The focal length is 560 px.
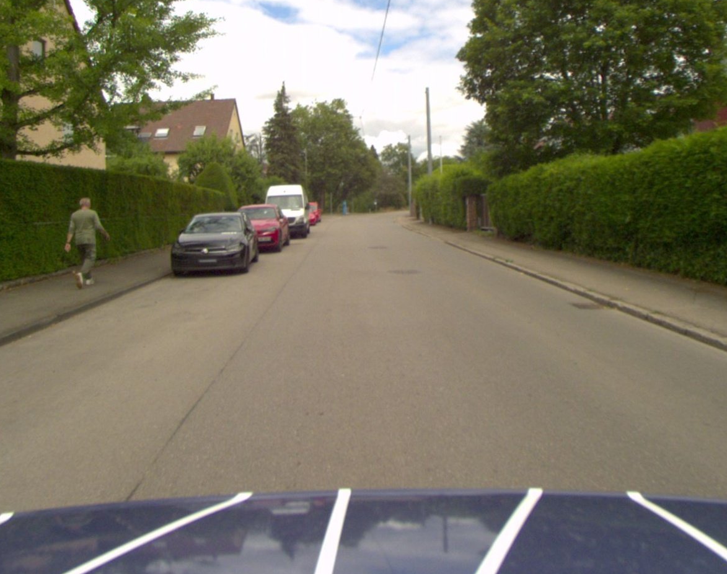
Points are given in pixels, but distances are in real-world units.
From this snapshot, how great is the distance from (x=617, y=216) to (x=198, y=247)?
8872mm

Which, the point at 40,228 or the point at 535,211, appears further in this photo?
the point at 535,211

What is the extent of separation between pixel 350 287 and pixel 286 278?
1.97 meters

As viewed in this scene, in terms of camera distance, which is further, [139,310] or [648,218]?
[648,218]

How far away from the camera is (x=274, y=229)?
18.2 metres

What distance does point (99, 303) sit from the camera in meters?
9.82

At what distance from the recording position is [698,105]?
1682cm

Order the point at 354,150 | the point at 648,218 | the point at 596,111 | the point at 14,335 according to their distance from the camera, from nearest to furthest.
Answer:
1. the point at 14,335
2. the point at 648,218
3. the point at 596,111
4. the point at 354,150

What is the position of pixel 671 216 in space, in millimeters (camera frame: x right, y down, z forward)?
(5168, -1216, 9601)

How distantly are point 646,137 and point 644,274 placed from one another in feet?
36.2

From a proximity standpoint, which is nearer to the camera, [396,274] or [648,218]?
[648,218]

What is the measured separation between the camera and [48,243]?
11422 millimetres

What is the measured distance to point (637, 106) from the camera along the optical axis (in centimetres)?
2009

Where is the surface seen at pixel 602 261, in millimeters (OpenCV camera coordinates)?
(5433, -627, 13109)

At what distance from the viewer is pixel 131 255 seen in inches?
622

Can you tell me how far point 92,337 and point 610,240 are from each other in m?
10.2

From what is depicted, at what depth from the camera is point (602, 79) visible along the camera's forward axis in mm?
20565

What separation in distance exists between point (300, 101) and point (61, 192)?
227 feet

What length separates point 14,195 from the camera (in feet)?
32.9

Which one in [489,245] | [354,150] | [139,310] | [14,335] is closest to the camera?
[14,335]

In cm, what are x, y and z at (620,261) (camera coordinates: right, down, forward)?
(545, -58, 1227)

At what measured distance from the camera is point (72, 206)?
12.2m

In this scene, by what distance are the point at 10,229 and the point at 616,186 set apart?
11.7m
